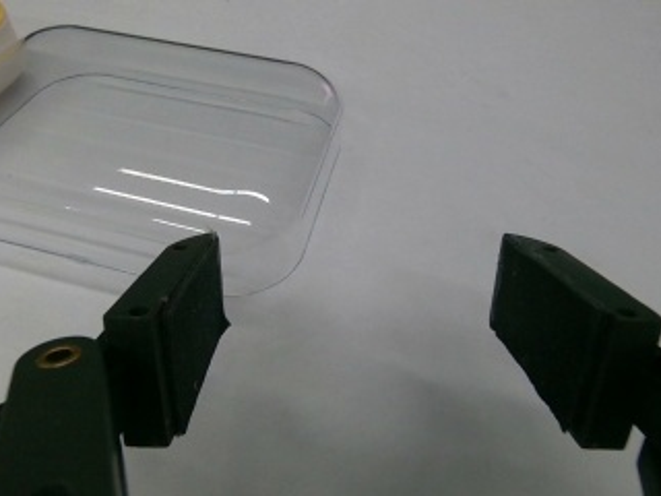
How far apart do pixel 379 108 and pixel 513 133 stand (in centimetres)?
5.8

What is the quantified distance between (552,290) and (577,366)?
0.013 meters

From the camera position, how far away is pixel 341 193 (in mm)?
163

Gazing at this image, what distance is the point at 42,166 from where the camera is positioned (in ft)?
0.526

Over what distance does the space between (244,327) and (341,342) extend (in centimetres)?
2.8

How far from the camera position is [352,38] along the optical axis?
23.4 centimetres

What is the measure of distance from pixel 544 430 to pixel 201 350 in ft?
0.294

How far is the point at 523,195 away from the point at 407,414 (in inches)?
3.85

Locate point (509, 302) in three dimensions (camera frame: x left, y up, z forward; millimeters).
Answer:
(-36, -11, 93)

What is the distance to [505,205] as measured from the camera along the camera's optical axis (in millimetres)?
165

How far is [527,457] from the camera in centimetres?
11.1

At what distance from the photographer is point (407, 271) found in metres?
0.143

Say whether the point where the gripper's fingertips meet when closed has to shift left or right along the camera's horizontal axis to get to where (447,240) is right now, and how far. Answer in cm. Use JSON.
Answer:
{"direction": "right", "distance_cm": 3.3}

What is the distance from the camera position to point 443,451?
11.0 cm

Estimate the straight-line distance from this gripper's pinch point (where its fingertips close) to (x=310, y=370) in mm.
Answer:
30

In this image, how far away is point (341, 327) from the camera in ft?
0.425

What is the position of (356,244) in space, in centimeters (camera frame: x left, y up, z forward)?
(-0.8, 0.1, 14.8)

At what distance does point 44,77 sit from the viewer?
0.192m

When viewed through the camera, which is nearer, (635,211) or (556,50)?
(635,211)

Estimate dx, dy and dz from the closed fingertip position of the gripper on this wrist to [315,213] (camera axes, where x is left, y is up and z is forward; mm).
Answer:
(11, 18, 43)

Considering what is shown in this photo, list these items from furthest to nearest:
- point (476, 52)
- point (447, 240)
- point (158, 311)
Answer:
point (476, 52)
point (447, 240)
point (158, 311)

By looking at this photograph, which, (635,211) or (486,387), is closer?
(486,387)

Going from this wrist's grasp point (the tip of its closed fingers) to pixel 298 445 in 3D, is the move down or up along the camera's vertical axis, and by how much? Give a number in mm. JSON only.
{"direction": "down", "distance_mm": 41}

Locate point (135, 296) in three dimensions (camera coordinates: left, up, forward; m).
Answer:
(0.030, -0.008, 0.069)

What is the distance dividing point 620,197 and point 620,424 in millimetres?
130

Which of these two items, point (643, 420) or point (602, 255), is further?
point (602, 255)

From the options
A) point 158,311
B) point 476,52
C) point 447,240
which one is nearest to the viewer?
point 158,311
